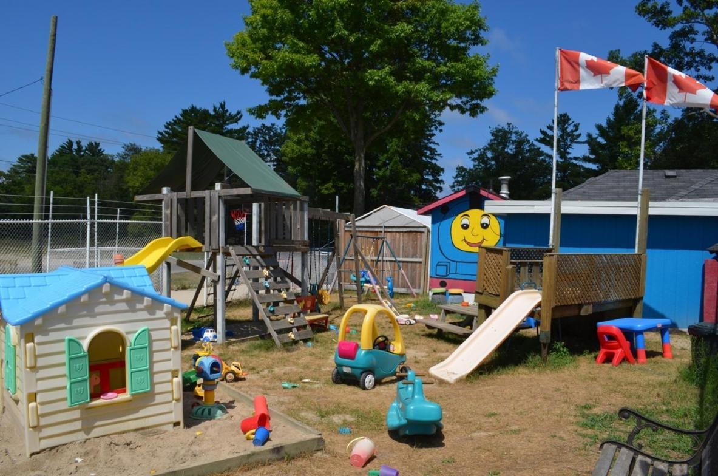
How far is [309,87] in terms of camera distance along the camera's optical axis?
28078 mm

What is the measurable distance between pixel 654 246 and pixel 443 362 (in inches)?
245

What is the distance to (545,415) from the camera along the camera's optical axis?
21.4ft

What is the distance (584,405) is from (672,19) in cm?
2870

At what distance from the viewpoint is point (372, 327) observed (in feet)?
26.2

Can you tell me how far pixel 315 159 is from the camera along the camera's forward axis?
42.6 metres

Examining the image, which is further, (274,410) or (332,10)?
(332,10)

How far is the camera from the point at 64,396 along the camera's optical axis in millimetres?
5020

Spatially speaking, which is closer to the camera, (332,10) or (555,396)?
(555,396)

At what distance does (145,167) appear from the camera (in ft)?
161

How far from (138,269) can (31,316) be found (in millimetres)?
1385

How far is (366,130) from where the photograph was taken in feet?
98.6

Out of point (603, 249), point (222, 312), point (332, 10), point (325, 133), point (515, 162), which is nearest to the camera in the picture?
point (222, 312)

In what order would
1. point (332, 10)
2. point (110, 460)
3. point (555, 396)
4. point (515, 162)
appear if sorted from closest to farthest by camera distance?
point (110, 460) → point (555, 396) → point (332, 10) → point (515, 162)

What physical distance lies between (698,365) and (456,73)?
20.8m

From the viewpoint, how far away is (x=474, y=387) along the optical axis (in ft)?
25.9

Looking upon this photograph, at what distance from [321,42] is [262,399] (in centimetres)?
2264

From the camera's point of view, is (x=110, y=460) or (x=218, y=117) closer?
(x=110, y=460)

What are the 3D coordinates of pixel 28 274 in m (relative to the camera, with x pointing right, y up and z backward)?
(-3.28, -0.36, -5.67)

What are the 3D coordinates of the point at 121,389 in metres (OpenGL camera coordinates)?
(-2.39, -1.52, -5.75)

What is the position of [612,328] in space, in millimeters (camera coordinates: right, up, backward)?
(4010, -1425, -9031)

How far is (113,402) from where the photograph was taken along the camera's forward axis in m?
5.29

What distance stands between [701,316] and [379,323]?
667cm
